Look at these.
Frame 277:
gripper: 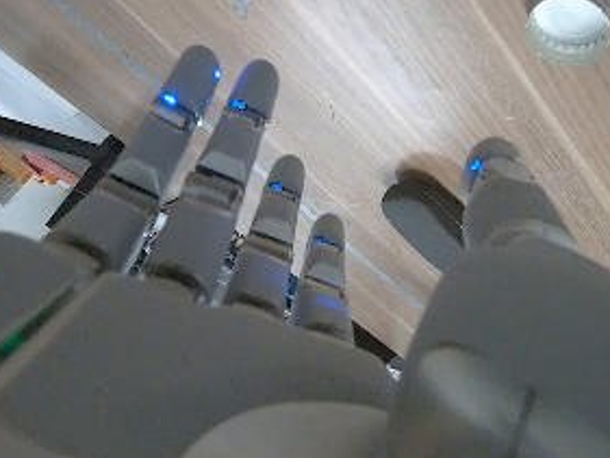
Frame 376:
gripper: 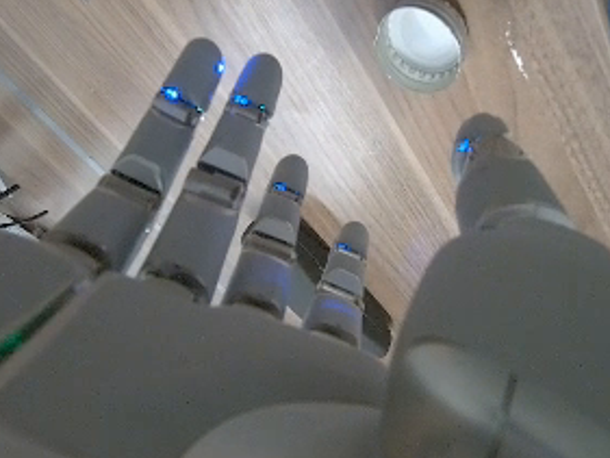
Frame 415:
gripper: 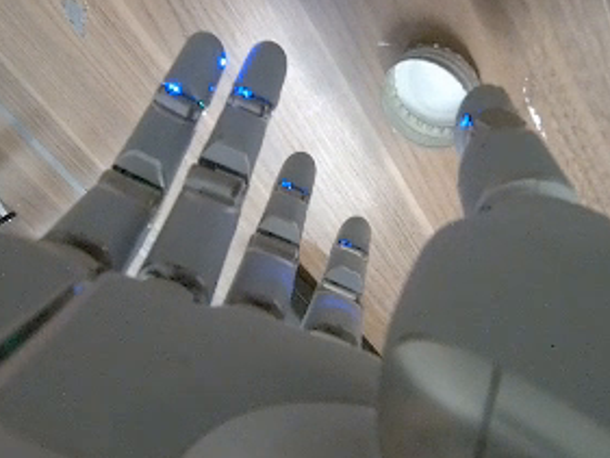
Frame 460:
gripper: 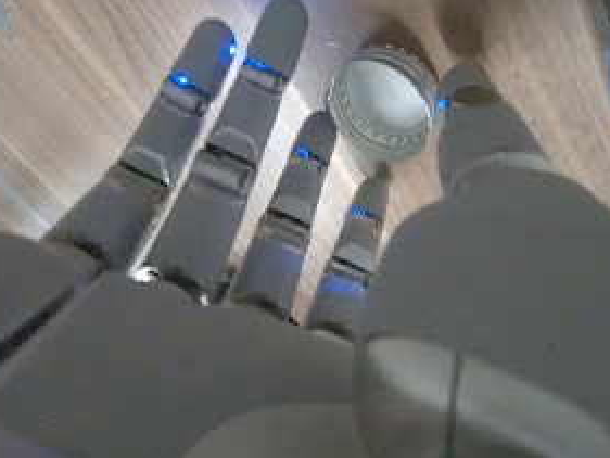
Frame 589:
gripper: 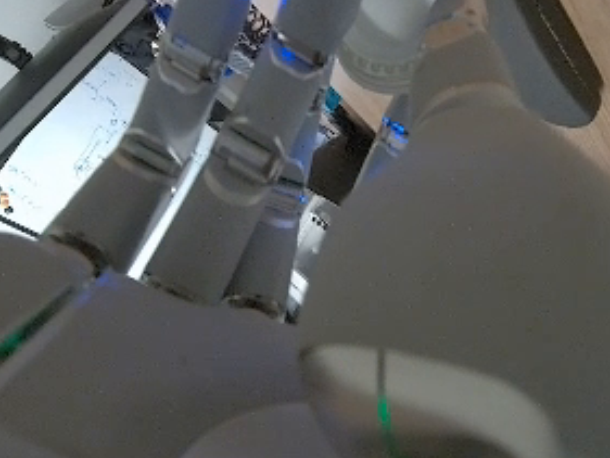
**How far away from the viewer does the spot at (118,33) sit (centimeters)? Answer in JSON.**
{"estimate_cm": 68.5}

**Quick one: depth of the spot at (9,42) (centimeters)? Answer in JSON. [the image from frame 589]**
{"estimate_cm": 88.8}

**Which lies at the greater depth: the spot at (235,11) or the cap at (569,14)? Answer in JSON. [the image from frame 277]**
{"estimate": "spot at (235,11)"}

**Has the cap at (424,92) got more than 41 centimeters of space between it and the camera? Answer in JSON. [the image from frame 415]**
{"estimate": false}

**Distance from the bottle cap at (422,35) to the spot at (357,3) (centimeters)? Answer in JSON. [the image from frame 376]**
{"estimate_cm": 3.8}

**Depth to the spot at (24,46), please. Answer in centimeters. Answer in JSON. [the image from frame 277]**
{"estimate_cm": 62.7}

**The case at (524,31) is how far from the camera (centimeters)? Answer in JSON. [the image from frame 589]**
{"estimate_cm": 29.5}

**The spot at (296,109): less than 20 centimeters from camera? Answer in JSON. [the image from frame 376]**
{"estimate": false}

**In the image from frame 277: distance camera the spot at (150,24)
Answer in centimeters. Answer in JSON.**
{"estimate_cm": 42.8}

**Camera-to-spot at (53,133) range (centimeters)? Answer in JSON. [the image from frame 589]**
{"estimate_cm": 197.1}

